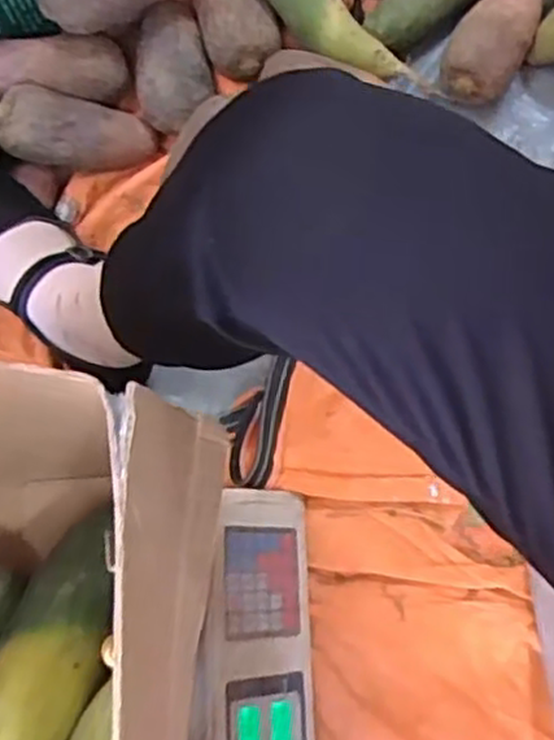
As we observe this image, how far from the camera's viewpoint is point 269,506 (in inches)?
25.77

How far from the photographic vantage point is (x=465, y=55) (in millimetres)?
728

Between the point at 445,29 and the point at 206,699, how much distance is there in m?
0.63

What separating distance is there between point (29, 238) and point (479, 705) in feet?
1.64

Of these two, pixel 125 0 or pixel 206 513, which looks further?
pixel 125 0

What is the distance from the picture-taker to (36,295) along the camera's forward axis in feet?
2.05

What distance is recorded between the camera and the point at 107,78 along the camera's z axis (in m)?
0.76

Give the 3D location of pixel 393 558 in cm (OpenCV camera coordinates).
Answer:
(9.5, 15.1, 67.7)

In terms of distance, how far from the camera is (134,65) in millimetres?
768

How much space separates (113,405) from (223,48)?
0.50 meters

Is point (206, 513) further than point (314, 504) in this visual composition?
No

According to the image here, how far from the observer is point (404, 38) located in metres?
0.77

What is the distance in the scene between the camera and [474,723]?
63.4cm

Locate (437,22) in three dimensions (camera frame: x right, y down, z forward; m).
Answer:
(0.157, -0.339, 0.770)

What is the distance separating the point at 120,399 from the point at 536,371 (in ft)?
0.56

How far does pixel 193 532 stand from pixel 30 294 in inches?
11.93

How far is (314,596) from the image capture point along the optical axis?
0.67m

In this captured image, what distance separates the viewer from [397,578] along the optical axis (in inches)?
26.36

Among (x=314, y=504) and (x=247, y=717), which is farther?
(x=314, y=504)

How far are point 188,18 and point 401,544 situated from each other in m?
0.53

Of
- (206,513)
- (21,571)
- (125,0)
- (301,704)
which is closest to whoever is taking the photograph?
(206,513)

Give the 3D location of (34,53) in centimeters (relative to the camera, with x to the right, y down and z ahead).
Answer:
(-21.5, -28.0, 71.3)

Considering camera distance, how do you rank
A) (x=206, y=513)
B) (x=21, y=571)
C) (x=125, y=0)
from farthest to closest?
(x=125, y=0), (x=21, y=571), (x=206, y=513)
